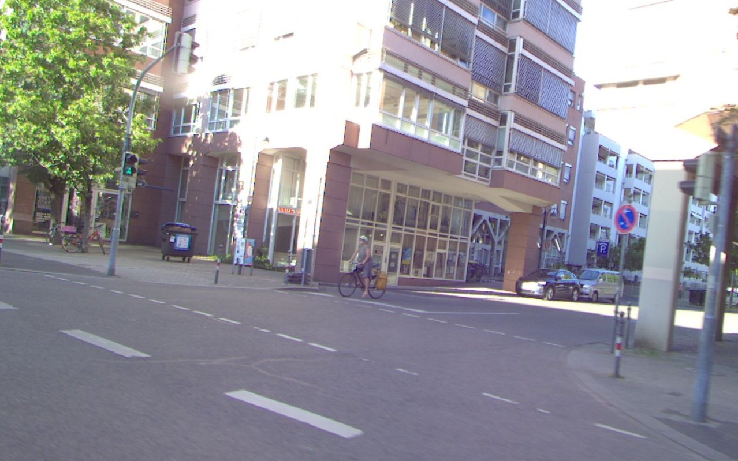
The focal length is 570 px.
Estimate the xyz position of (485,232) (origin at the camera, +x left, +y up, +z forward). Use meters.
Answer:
(-10.25, -0.17, 49.11)

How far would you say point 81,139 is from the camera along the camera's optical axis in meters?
20.8

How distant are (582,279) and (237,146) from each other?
67.3ft

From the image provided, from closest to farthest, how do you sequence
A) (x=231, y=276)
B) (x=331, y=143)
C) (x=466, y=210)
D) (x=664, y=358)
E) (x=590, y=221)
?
1. (x=664, y=358)
2. (x=231, y=276)
3. (x=331, y=143)
4. (x=466, y=210)
5. (x=590, y=221)

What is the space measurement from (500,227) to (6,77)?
38548 mm

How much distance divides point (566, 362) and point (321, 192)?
542 inches

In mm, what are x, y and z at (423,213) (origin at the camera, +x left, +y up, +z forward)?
(-3218, 946, 32976)

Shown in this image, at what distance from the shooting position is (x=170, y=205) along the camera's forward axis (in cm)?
3254

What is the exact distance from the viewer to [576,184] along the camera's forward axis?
5935 cm

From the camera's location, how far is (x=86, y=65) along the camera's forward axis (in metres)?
23.3

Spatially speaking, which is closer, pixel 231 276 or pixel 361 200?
pixel 231 276

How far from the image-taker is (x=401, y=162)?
2362 cm

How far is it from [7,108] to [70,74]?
3412 millimetres

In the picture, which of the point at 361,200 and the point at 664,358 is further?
the point at 361,200

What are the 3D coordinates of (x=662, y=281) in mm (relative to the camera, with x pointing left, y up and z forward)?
(-6701, -1124, 12433)

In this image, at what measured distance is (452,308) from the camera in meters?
16.9

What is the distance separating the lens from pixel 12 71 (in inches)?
859

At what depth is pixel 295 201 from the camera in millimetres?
26607

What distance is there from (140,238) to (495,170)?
1916 cm

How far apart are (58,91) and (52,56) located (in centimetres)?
122

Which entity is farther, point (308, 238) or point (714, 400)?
point (308, 238)

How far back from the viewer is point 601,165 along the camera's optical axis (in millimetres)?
58789

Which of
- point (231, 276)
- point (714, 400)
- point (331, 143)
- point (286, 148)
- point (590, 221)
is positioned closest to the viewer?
point (714, 400)
